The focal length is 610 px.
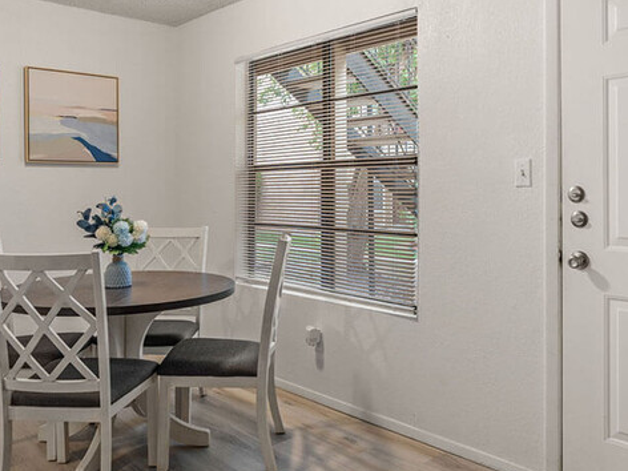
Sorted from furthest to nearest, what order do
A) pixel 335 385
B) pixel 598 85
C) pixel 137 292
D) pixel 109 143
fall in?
pixel 109 143 → pixel 335 385 → pixel 137 292 → pixel 598 85

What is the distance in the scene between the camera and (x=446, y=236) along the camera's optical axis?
9.19 ft

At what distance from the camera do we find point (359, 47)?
3243 millimetres

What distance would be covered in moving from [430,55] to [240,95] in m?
1.55

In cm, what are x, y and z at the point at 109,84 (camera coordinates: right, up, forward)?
(-142, 105, 421)

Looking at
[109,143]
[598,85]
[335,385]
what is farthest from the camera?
[109,143]

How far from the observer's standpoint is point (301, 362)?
356cm

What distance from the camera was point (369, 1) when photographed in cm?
310

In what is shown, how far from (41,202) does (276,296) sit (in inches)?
84.0

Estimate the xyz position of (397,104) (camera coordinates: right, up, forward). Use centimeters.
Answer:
(42, 66, 308)

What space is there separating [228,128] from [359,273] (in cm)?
144

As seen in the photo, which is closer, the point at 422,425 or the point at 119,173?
the point at 422,425

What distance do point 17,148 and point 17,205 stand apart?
361mm

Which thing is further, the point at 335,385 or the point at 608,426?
the point at 335,385

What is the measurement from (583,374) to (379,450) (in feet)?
3.16

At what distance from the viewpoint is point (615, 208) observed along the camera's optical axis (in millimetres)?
2258

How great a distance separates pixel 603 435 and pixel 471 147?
4.08 ft

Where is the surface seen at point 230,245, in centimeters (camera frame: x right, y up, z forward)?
(-55, -6, 407)

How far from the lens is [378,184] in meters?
3.20

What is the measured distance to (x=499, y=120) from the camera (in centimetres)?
257

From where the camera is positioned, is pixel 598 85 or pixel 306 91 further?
pixel 306 91

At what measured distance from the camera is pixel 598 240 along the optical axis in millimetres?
2310

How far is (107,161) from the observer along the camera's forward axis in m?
4.21
